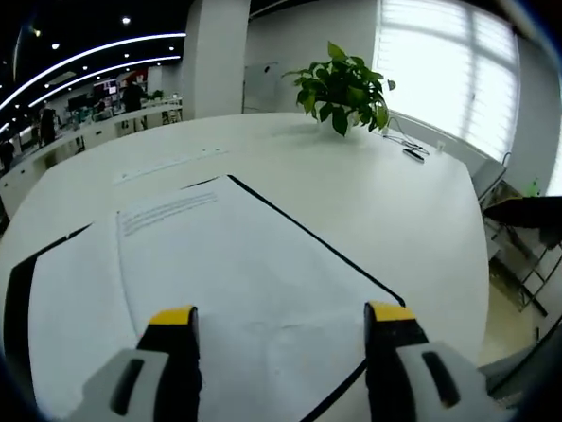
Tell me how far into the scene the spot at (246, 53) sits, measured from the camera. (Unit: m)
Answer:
Approximately 2.954 metres.
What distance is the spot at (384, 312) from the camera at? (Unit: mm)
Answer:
The spot at (384, 312) sits about 80 millimetres away.
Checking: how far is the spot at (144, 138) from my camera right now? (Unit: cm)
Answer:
Looks like 58.1 centimetres.
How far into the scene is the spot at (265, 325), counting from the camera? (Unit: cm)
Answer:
Approximately 12.2 centimetres.
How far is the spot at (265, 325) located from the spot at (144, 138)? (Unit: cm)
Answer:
Close to 76.5 centimetres.
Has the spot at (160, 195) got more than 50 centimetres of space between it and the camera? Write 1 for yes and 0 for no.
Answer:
0
